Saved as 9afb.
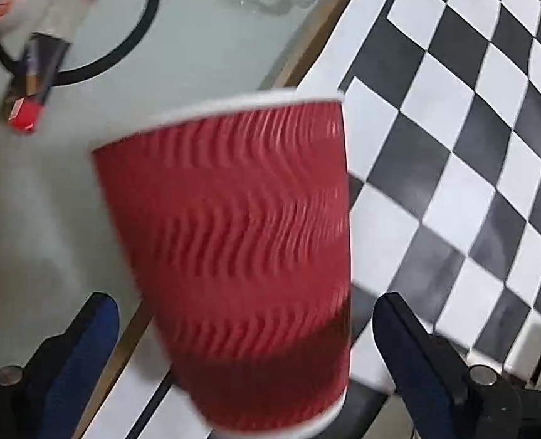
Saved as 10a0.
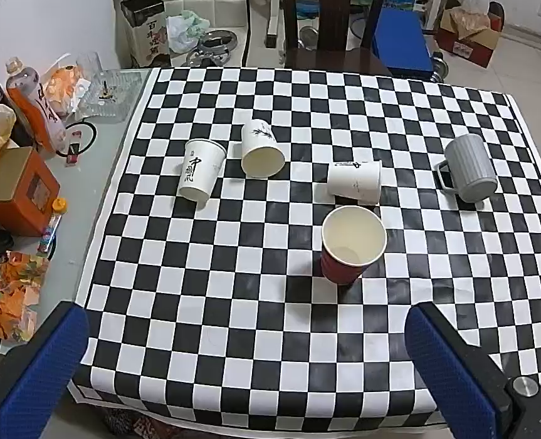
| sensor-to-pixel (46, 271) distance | 22.9 inches |
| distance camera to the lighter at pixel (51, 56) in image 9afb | 8.0 inches |
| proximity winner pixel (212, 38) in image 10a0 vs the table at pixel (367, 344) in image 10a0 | the table at pixel (367, 344) in image 10a0 |
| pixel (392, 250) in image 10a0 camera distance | 24.0 inches |
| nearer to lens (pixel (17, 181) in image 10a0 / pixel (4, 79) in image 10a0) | pixel (17, 181) in image 10a0 |
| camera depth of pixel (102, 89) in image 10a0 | 31.0 inches |
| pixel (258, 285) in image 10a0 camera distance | 22.8 inches |
